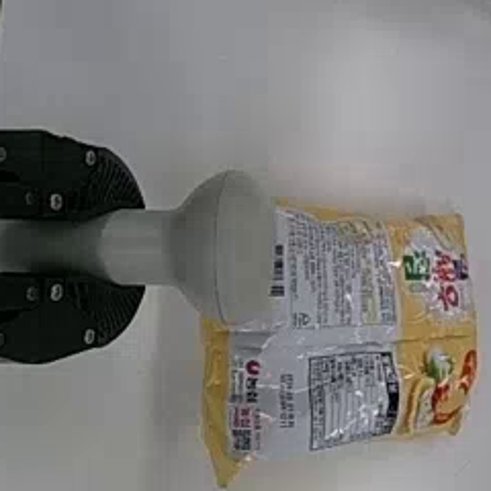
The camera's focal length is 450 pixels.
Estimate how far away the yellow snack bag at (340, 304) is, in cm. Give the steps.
Physical size ≈ 14.7 cm
Endpoints: (340, 213), (340, 444)
Size in the image = 444 − 213 = 231 px
Depth = focal length × physical size ÷ size in the image = 450 × 14.7 ÷ 231 = 28.6 cm
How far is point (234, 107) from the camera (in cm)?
34.5
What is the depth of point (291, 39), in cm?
37.9
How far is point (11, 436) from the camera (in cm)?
24.7
